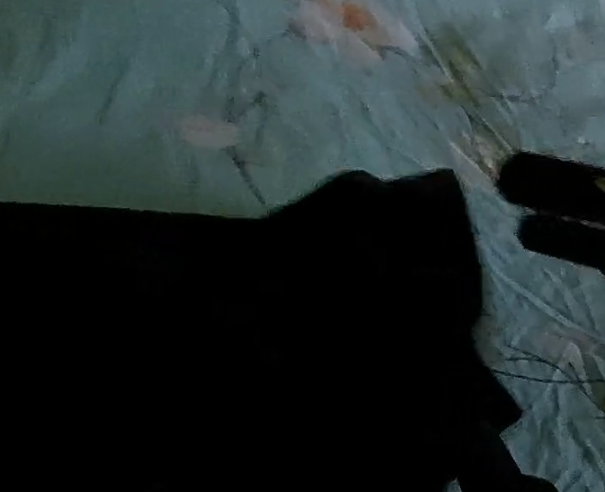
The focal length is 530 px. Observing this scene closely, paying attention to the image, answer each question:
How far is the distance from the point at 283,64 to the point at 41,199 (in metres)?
0.188

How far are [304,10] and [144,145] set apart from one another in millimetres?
187

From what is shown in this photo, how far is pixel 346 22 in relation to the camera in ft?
1.311

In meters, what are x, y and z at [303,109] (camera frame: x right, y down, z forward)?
(0.000, -0.089, 0.337)

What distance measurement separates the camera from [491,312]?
278 mm

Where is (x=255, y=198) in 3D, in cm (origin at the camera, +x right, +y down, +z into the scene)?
(-2.6, -2.6, 28.9)

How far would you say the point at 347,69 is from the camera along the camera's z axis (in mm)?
371

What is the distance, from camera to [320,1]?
401 mm

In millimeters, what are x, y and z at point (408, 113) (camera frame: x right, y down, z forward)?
(74, -95, 362)

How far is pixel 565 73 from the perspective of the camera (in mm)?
440

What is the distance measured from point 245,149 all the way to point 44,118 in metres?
0.123

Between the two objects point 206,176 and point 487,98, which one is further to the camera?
point 487,98

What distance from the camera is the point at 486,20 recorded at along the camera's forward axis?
458 mm

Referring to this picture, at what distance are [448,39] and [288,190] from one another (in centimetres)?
23.9

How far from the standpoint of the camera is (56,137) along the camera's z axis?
0.904 feet

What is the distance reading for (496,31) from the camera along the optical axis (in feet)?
1.483

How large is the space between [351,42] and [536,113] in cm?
16.1

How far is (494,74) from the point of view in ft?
1.354

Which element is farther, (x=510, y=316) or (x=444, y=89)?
(x=444, y=89)

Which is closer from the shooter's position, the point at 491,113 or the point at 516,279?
the point at 516,279
